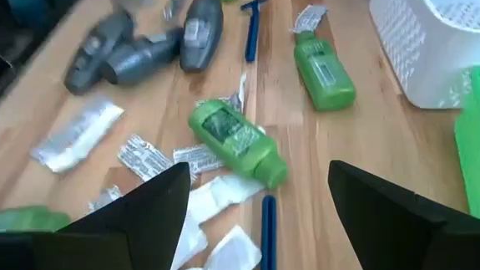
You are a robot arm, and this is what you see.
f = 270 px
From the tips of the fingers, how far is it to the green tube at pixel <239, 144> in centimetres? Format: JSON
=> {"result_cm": 11.2}
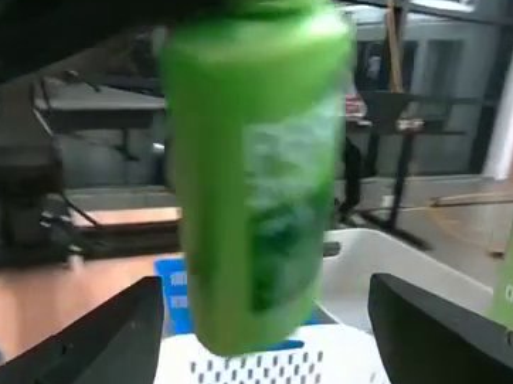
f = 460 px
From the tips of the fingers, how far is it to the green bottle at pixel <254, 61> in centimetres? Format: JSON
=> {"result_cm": 5.4}
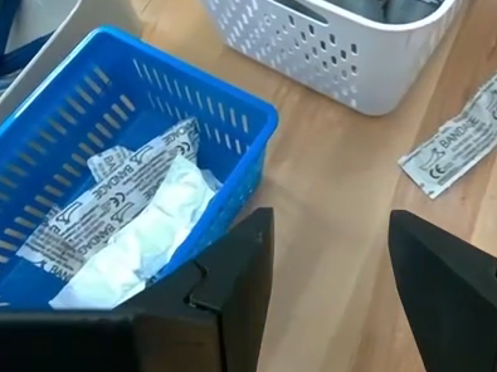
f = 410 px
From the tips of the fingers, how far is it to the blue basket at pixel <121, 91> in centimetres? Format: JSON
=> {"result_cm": 17.5}
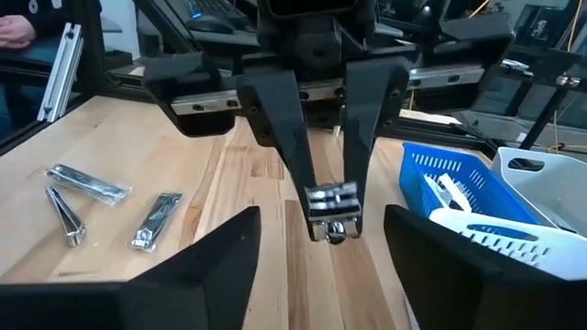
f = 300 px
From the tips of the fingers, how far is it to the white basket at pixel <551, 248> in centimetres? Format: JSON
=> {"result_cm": 25.2}
